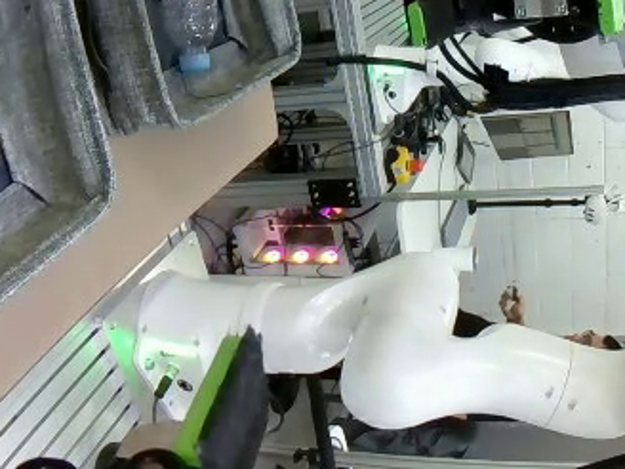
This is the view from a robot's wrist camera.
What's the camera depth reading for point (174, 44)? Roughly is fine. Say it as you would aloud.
seventy-one centimetres
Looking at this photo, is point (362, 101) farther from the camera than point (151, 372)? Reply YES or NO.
YES
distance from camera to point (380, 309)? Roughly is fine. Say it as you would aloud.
seventy-nine centimetres
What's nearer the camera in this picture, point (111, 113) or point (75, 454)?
point (111, 113)
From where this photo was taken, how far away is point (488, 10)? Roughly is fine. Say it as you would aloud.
thirty-six centimetres
